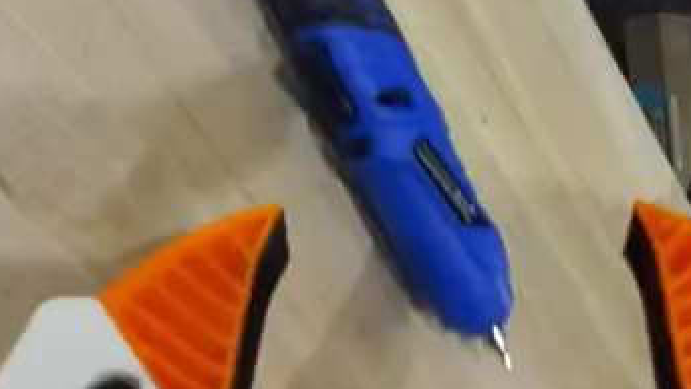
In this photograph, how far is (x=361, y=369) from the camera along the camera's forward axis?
0.757 ft

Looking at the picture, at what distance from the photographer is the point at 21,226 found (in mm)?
170

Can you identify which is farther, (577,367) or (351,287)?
(577,367)

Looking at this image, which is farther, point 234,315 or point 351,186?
point 351,186

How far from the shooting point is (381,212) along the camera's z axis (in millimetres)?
214

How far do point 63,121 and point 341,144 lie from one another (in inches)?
2.79

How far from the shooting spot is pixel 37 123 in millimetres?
170

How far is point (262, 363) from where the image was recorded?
210 millimetres

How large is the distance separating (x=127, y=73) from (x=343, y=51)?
0.169 ft

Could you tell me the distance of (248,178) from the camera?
202 millimetres

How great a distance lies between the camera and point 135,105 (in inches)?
7.19

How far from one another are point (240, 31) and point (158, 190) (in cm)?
4.6

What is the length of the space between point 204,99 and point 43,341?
0.077 metres

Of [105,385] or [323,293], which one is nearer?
[105,385]

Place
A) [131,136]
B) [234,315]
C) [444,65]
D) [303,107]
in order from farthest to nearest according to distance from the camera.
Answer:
[444,65], [303,107], [131,136], [234,315]

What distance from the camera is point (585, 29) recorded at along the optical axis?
283mm

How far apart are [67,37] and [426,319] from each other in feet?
0.452

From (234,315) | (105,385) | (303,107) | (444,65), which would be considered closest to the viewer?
(105,385)

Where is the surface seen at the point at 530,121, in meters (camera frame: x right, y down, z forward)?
(0.069, -0.027, 0.268)

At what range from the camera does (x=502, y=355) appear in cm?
26.6

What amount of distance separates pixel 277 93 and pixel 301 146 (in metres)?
0.016

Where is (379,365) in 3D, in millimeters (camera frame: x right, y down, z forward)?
(11, 55, 235)

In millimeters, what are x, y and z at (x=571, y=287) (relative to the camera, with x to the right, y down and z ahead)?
(92, 38, 292)
